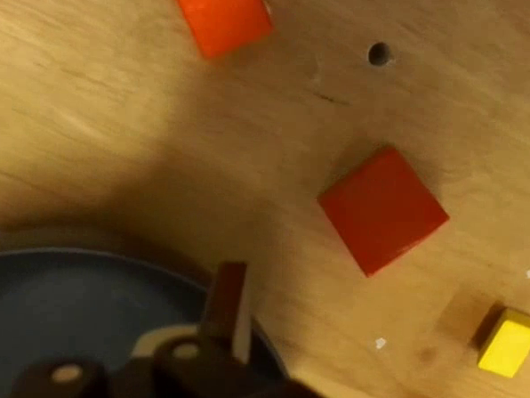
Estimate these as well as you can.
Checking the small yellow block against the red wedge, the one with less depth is the red wedge.
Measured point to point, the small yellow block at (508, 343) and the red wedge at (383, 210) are four inches apart.
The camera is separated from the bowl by eleven inches.
